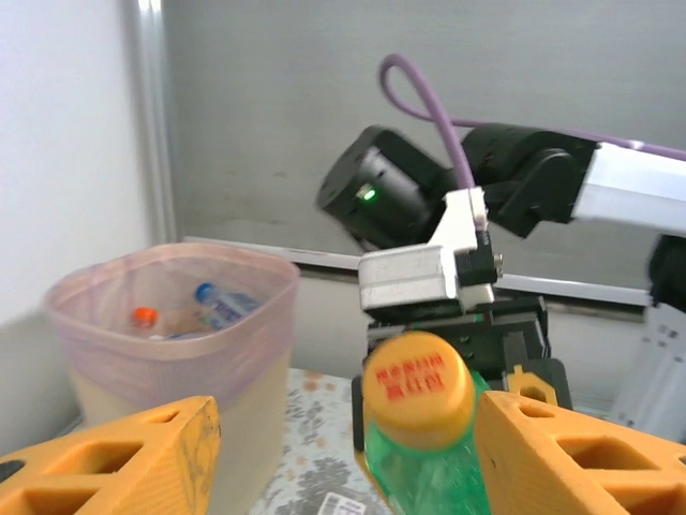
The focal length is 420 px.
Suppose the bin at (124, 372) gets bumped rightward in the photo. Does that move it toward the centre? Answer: yes
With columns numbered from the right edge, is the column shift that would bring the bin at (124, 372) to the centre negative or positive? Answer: negative
